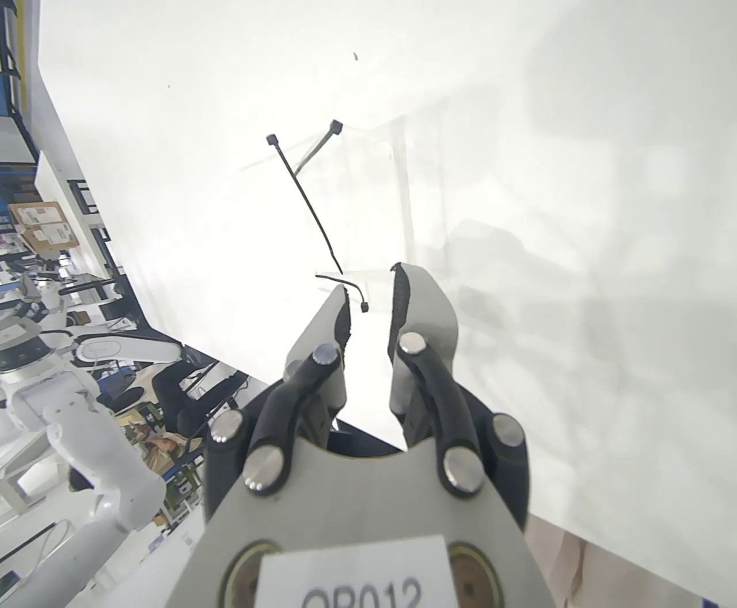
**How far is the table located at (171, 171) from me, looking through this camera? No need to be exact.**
About 32 centimeters

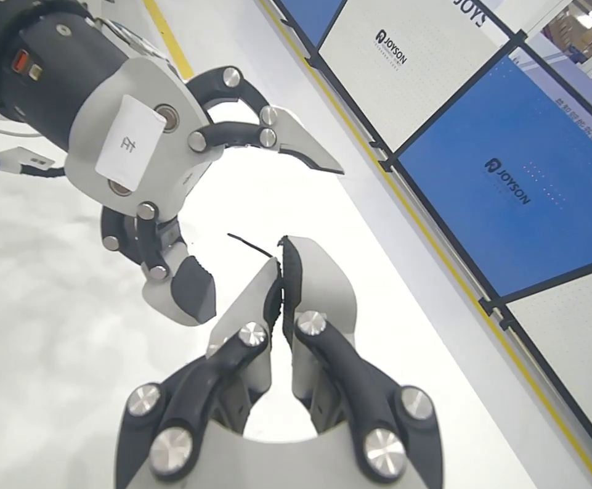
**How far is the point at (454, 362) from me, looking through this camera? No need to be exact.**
About 49 centimeters

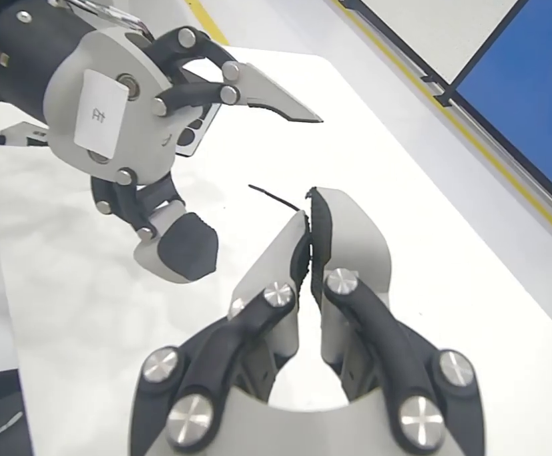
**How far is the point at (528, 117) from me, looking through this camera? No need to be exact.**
About 168 centimeters

